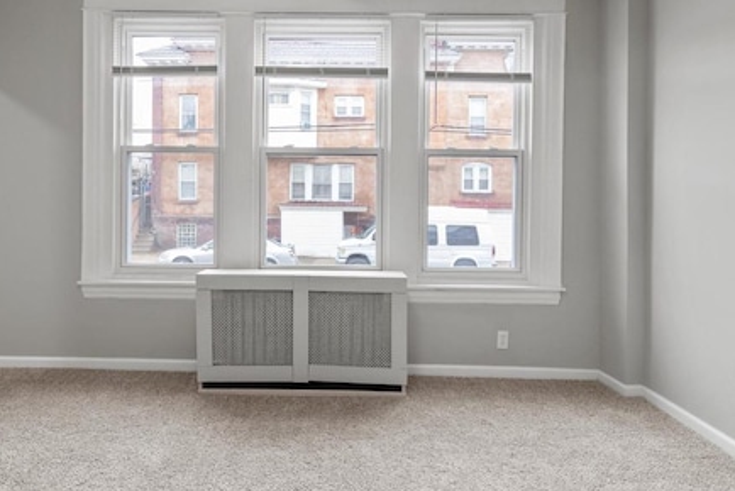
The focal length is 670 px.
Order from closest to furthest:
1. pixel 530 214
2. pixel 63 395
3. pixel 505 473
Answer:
pixel 505 473 → pixel 63 395 → pixel 530 214

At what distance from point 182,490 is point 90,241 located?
208 cm

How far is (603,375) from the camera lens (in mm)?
4307

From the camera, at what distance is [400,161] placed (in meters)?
4.21

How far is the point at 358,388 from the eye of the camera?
390 cm

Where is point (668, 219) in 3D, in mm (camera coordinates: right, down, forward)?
(1608, -146, 3747)

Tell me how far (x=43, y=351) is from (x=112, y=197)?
1089mm

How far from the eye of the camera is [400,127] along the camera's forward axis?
4.19m

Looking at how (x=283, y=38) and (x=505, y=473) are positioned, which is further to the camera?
(x=283, y=38)

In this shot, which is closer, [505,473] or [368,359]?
[505,473]

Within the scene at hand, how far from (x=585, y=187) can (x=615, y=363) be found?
108cm

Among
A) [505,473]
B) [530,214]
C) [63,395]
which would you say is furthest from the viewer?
[530,214]

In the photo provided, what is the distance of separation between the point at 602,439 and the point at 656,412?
627 mm

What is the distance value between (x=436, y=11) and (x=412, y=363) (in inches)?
87.1

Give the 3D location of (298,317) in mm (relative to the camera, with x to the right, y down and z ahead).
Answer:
(-401, 414, 3850)

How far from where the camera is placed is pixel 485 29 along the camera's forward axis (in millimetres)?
4269

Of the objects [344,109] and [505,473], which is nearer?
[505,473]

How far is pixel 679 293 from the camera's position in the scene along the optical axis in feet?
12.0

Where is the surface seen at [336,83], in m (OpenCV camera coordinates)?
(-0.20, -1.03, 4.20)

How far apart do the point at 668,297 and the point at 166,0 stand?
133 inches

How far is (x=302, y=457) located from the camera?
9.55ft

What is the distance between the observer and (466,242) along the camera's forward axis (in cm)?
438

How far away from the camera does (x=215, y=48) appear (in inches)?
163
